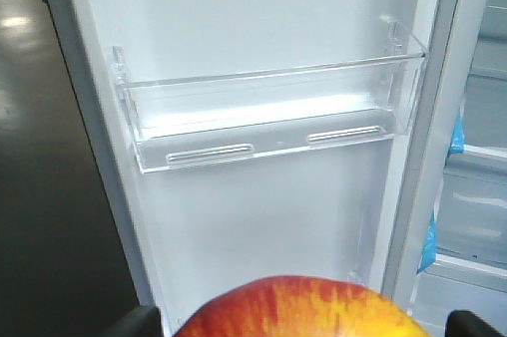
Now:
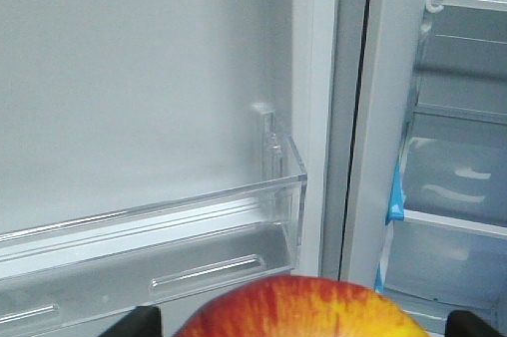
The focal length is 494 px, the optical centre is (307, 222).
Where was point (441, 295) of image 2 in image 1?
[481, 252]
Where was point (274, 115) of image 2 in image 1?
[398, 22]
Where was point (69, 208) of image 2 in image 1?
[249, 86]
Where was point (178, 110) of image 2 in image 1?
[332, 15]
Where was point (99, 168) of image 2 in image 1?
[274, 55]
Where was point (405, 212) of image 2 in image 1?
[465, 146]
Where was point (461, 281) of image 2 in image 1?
[500, 237]
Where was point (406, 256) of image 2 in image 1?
[450, 213]
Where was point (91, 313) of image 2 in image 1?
[271, 149]
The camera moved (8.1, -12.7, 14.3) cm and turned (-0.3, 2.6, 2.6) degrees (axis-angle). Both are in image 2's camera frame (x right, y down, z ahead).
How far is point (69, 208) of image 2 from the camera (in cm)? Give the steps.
In image 1: (249, 86)
Lens distortion: small
Corrected for the turn = (249, 86) rotated by (0.3, -2.6, -2.6) degrees = (220, 86)
Disparity in x = 220 − 69 = 151 px
Pixels from centre = 220 − 307 = -87 px
Depth = (focal length × move right − pixels from centre × move ahead) ÷ disparity = (494 × 8.1 − (-87) × 14.3) ÷ 151 = (4001.4 − (-1244.1)) ÷ 151 = 5245.5 ÷ 151 = 34.7 cm
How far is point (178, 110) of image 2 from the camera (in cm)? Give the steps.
In image 1: (332, 15)
Lens distortion: small
Corrected for the turn = (332, 15) rotated by (0.3, -2.6, -2.6) degrees = (300, 12)
Disparity in x = 300 − 178 = 122 px
Pixels from centre = 300 − 307 = -7 px
Depth = (focal length × move right − pixels from centre × move ahead) ÷ disparity = (494 × 8.1 − (-7) × 14.3) ÷ 122 = (4001.4 − (-100.1)) ÷ 122 = 4101.5 ÷ 122 = 33.6 cm
